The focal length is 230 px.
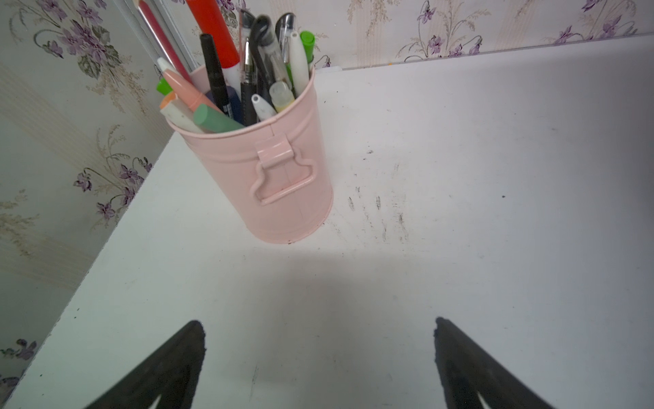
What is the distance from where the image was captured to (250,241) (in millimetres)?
213

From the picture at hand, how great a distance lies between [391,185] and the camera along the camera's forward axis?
0.739 feet

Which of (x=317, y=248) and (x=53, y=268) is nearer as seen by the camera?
(x=317, y=248)

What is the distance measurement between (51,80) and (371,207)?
367mm

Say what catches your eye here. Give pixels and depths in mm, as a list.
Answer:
- pink metal cup [276, 170]: 139 mm

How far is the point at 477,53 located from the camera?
0.365 metres

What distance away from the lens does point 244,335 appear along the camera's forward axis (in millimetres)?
169

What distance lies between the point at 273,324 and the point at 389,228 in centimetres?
11.8

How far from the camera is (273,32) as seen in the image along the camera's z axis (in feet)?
0.368

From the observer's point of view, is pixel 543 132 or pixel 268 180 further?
pixel 543 132

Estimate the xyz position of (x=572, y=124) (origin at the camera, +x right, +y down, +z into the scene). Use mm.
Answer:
(256, -74, 235)

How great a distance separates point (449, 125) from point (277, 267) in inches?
9.22

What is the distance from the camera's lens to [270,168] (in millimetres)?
136

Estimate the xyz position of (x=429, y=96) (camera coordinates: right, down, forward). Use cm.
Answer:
(13.7, -12.6, 29.4)

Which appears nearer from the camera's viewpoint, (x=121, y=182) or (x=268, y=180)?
(x=268, y=180)

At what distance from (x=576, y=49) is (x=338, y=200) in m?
0.383

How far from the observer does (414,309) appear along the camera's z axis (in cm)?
16.2

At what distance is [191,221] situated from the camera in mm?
237
